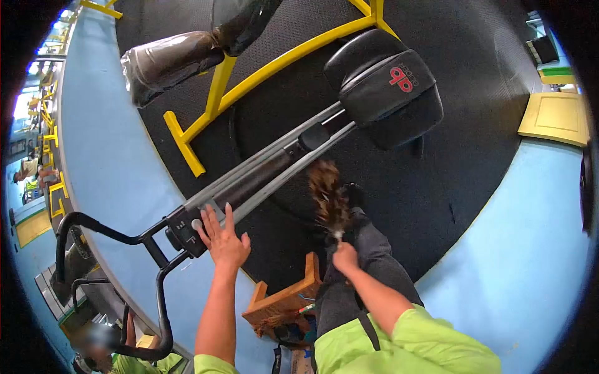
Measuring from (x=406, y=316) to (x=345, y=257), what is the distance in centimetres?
28.1

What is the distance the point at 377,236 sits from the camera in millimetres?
720

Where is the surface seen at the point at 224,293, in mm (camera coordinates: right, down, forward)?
(-151, 205, 317)

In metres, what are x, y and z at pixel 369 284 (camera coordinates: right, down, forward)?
(0.166, 0.229, 0.404)

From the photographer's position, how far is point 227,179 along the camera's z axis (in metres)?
0.561

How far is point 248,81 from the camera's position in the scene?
2.528 feet

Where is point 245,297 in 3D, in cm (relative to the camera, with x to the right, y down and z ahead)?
(-31.3, 61.8, 94.0)

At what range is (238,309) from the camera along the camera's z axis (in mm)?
850

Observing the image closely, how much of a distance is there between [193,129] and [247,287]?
947mm

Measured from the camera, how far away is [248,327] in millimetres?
808

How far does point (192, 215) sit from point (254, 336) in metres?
0.826

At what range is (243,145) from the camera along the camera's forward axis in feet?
6.676

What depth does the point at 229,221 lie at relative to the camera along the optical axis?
1.406 ft

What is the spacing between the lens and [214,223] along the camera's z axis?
0.414 m

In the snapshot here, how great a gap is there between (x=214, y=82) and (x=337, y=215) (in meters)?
0.698

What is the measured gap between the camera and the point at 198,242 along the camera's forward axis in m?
0.421
